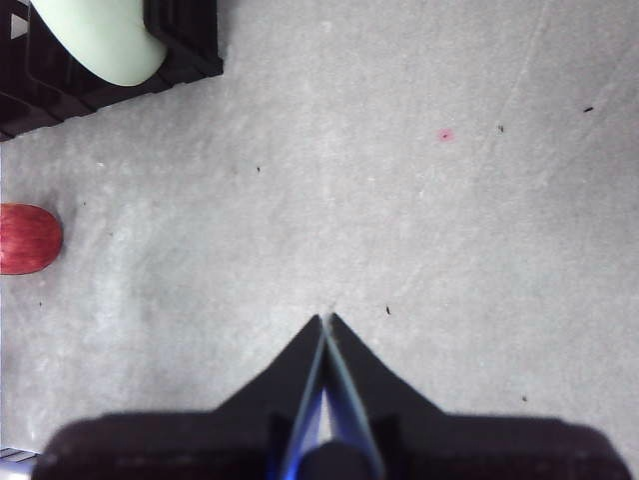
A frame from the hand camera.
the spot at pixel [243, 217] range from camera (inches) = 15.5
the apple at [27, 237] range from camera (inches) = 17.3
the spot at pixel [593, 141] range from camera (inches) = 11.3
the spot at pixel [472, 74] range from camera (inches) = 12.7
the rack at [185, 39] range from camera (inches) = 14.8
